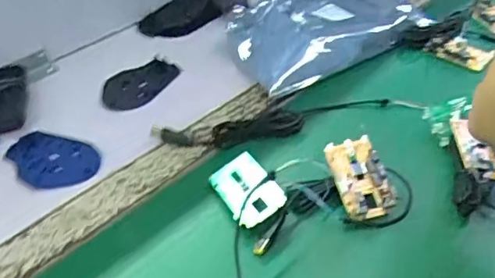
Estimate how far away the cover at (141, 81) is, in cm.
63.8
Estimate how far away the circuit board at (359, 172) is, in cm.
46.2
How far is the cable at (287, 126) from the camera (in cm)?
54.7
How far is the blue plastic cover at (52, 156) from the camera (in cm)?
53.0
